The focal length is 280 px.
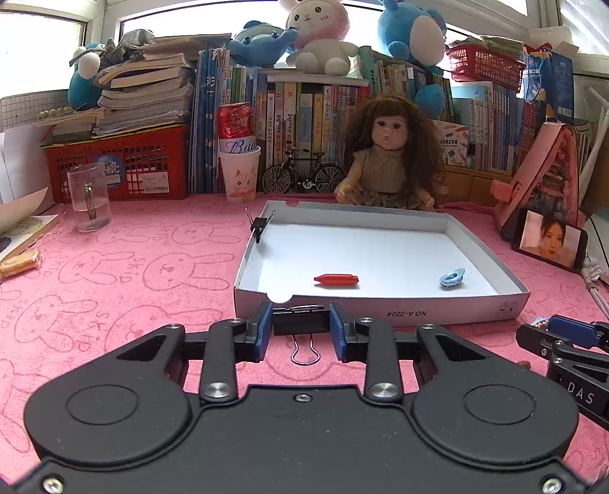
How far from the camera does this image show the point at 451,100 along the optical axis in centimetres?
55.6

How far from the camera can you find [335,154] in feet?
1.887

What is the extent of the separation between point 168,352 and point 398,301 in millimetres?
192

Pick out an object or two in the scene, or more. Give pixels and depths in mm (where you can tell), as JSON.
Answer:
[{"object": "light blue hair clip", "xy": [451, 278], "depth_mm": 297}, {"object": "white box", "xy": [380, 312]}, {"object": "black binder clip", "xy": [300, 320]}, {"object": "doll", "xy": [388, 159], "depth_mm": 480}, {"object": "glass mug", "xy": [89, 198]}]

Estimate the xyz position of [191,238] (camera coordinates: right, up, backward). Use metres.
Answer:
(-0.155, 0.002, -0.375)

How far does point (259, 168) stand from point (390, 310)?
43.4 centimetres

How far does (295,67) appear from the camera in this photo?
1.741 feet

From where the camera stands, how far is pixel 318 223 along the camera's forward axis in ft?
1.418

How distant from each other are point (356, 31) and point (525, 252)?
2.065 ft

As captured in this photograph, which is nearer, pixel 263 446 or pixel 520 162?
pixel 263 446

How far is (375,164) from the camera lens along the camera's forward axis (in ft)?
1.608

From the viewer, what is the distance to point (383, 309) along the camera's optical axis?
0.226 m

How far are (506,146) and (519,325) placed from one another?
0.568 meters

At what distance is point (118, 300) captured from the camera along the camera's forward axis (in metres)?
0.240

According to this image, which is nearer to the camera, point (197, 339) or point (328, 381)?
point (197, 339)

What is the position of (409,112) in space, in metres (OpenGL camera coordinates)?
(0.180, 0.214, -0.421)

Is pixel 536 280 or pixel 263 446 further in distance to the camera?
pixel 536 280

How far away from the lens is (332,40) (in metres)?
0.519
